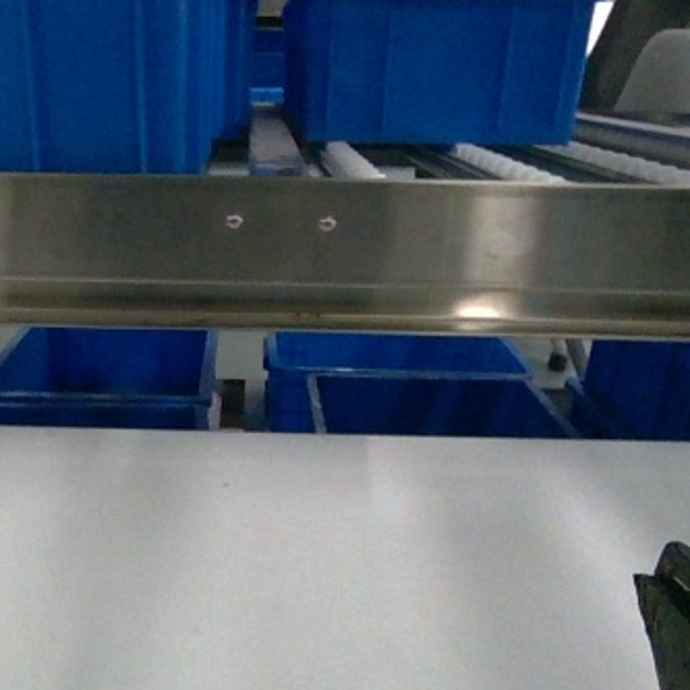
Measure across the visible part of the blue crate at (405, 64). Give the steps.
Actual size ≈ 33.2 cm
Opposite edges: (286, 62), (582, 67)
Apparent size = √((582 - 286)² + (67 - 62)²) = 296 px
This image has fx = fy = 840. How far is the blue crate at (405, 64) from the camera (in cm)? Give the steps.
Distance = focal length · actual size / apparent size = 840 · 33.2 / 296 = 94.2 cm
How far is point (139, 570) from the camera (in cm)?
48.7
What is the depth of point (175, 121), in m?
0.52
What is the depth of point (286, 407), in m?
1.24
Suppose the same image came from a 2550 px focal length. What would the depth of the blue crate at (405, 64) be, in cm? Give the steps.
Distance = focal length · actual size / apparent size = 2550 · 33.2 / 296 = 286.0 cm
